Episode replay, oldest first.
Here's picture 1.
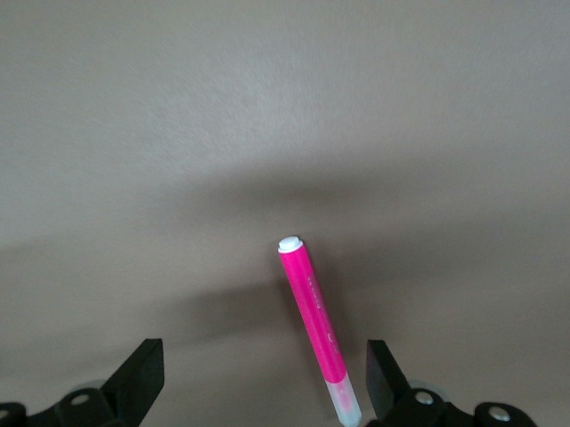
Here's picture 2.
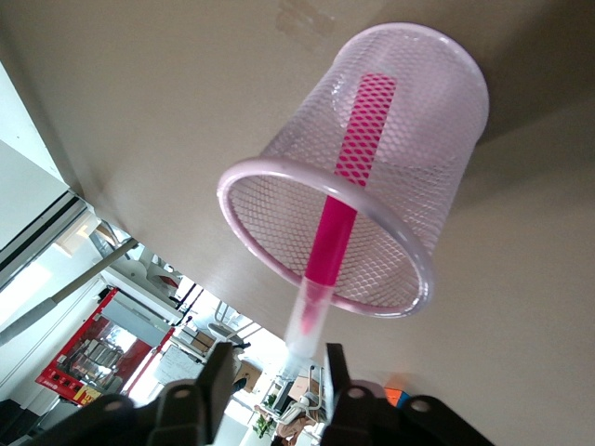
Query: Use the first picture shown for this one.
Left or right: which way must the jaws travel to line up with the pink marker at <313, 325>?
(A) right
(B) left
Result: A
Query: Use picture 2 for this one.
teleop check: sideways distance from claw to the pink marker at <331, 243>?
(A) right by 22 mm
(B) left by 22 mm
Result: A
